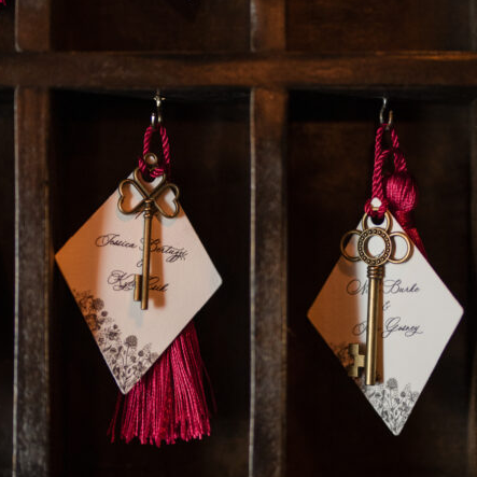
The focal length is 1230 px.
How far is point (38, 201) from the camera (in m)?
0.483
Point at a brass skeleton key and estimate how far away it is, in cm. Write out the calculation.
Pixel: (375, 262)
Endpoints: (366, 384), (383, 211)
Size in pixels = sqrt((383 - 366)^2 + (384 - 211)^2) = 174 px
Actual size: about 7.1 cm
Distance = focal length * actual size / size in pixels = 1230 * 7.1 / 174 = 50.2 cm
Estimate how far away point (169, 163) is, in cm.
51.5
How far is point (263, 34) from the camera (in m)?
0.483
